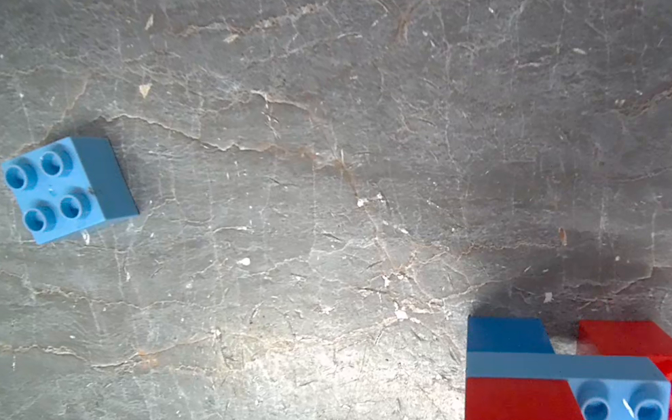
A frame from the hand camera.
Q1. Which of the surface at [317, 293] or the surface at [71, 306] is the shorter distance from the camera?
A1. the surface at [317, 293]

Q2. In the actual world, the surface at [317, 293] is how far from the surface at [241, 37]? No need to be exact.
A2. 10 cm

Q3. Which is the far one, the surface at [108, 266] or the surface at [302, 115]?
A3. the surface at [108, 266]

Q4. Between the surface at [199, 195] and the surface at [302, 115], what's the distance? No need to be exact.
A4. 6 cm

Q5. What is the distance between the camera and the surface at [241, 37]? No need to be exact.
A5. 21 cm

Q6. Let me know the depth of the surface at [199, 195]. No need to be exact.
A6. 22 cm

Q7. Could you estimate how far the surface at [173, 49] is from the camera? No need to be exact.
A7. 22 cm

